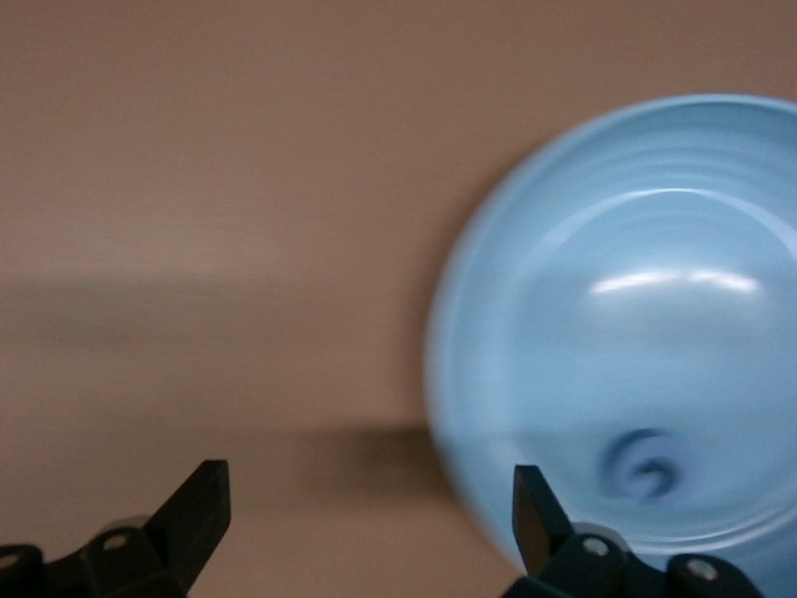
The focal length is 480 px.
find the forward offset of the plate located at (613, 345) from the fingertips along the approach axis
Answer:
About 36 millimetres, forward only.
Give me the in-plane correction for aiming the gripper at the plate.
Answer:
You'd go 96 millimetres right and 42 millimetres up.
